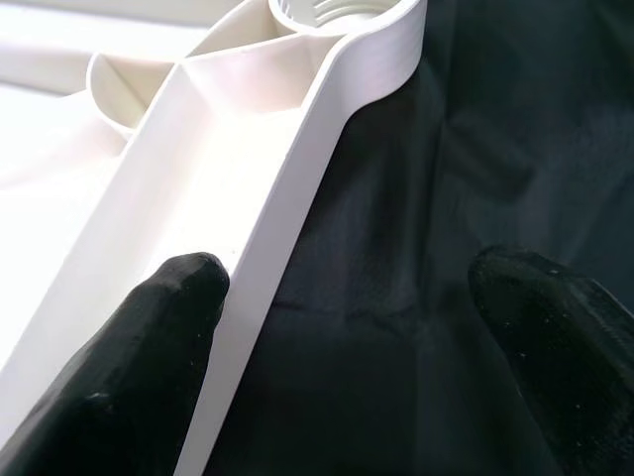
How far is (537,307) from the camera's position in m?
0.073

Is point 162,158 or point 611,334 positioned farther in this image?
point 162,158

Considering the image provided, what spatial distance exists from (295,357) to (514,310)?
0.063m

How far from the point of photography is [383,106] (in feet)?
0.481

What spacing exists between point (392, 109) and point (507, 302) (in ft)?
0.296

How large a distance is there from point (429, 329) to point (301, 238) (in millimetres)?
49

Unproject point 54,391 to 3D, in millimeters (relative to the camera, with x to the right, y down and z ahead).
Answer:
(-43, 24, 63)

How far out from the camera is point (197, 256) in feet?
0.282

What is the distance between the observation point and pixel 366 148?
0.141 metres

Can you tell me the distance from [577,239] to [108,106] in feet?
0.577

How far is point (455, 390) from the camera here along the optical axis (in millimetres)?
103

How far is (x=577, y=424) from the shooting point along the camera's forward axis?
0.064 metres

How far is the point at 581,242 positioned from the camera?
11.8cm

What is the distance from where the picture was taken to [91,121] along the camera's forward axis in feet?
0.509

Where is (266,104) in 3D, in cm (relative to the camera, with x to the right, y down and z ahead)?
(-2.2, -5.1, 14.9)

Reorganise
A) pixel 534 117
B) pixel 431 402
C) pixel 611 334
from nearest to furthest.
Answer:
1. pixel 611 334
2. pixel 431 402
3. pixel 534 117

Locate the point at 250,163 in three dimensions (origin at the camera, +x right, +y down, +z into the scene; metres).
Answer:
(-0.027, -0.027, 0.143)

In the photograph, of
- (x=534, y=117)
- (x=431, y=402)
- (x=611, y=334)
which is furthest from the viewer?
(x=534, y=117)

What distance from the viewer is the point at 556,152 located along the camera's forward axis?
0.430 ft

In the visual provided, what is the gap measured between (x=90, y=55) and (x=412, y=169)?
5.58 inches

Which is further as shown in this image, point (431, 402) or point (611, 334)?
point (431, 402)

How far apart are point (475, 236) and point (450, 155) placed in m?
0.033
